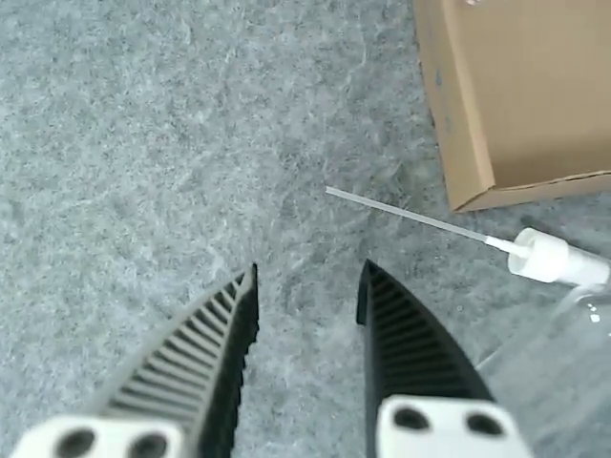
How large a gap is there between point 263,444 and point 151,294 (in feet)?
0.31

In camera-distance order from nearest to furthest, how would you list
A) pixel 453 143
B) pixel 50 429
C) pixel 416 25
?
1. pixel 50 429
2. pixel 453 143
3. pixel 416 25

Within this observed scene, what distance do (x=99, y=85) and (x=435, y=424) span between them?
10.04 inches

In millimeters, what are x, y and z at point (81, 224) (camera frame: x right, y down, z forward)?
(-123, -5, 238)

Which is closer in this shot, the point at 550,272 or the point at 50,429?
the point at 50,429

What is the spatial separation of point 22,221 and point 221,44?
0.15 m

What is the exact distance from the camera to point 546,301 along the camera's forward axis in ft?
0.69

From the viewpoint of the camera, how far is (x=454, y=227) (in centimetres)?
21.4

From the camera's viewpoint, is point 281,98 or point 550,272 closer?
point 550,272

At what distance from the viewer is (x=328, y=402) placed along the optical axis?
0.21m

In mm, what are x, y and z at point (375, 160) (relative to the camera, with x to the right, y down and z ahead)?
(37, -38, 225)

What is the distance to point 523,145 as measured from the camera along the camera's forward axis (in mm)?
218

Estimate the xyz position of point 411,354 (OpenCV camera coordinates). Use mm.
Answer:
(24, 27, 95)

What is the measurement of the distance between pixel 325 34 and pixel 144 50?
105 mm

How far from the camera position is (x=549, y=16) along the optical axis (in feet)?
0.74

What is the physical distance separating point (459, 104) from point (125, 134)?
17.7 cm

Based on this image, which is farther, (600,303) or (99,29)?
(99,29)

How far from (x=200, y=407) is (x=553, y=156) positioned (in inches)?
8.24

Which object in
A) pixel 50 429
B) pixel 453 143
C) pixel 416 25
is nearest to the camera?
pixel 50 429

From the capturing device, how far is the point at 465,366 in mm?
90

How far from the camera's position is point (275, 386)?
0.21m

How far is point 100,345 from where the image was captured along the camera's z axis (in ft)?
0.74

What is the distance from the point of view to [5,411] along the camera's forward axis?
0.23 metres
